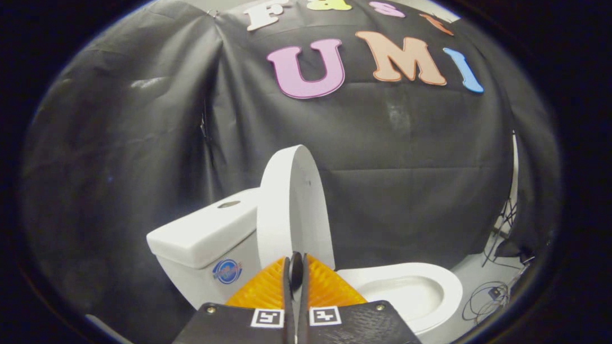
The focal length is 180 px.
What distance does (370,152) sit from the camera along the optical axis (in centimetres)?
65.9

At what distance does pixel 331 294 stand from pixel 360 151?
2.093 feet

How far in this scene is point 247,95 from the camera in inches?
28.26

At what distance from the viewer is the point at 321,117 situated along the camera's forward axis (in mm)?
686

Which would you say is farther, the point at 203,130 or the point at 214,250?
the point at 203,130

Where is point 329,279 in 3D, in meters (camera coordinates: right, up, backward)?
(0.016, -0.078, -0.098)

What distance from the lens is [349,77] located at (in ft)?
2.063

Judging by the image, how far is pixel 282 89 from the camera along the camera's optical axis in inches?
27.64

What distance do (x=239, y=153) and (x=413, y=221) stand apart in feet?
2.505

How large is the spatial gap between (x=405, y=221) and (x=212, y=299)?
72.1 centimetres

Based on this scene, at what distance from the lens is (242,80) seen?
2.323ft

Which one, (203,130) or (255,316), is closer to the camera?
(255,316)

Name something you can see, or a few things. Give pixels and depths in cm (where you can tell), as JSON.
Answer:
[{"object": "toilet lid", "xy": [291, 205]}, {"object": "tank", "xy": [201, 236], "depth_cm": 16.8}]

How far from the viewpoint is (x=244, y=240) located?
23.1cm

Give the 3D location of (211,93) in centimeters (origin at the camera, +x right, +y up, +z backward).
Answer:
(-38.4, 39.1, -63.4)

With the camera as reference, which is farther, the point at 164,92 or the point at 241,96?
the point at 241,96

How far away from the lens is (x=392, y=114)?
61.9 centimetres

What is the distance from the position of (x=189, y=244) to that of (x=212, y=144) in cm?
57.7
